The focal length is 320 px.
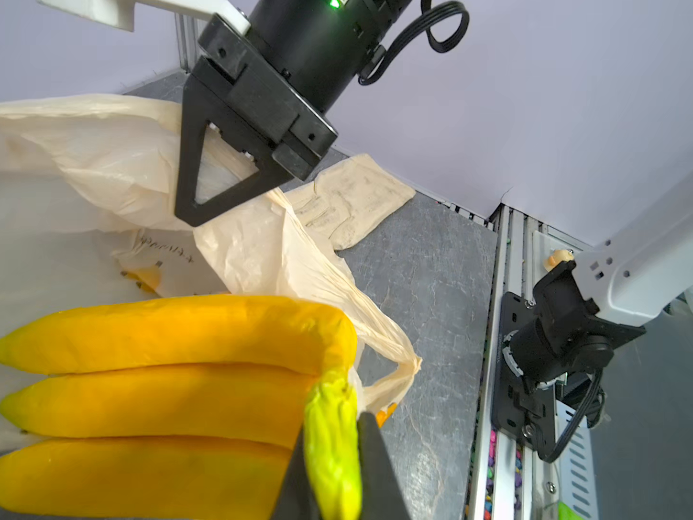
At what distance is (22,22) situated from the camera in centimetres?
41.1

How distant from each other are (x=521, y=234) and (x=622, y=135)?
0.646 ft

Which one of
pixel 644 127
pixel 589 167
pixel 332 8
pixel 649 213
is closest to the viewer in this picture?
pixel 332 8

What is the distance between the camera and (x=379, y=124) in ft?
2.089

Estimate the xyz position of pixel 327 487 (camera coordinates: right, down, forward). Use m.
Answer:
(-0.004, 0.042, 0.064)

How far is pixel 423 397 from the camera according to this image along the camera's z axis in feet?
1.220

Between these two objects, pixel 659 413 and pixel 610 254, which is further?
pixel 659 413

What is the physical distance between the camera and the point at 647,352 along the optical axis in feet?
1.666

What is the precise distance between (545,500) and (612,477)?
9.7 cm

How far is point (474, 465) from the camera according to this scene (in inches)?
13.92

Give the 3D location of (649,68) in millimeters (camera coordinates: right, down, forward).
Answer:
(415, -248, 457)

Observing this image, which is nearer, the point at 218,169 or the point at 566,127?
the point at 218,169

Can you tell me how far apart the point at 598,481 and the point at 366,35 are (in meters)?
0.471

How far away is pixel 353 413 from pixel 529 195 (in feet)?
2.168

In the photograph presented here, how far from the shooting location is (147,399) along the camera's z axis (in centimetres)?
14.9

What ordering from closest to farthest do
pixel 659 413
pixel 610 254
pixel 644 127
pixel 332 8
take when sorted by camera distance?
pixel 332 8
pixel 610 254
pixel 659 413
pixel 644 127

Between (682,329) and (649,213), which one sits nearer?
(649,213)

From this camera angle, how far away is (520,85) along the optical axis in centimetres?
51.9

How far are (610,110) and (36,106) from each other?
669 millimetres

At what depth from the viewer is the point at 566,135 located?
0.541 meters

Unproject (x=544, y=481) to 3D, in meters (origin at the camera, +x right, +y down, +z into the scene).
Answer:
(0.207, 0.217, 0.354)

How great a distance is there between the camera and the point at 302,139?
13.8cm

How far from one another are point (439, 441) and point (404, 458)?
0.045 m
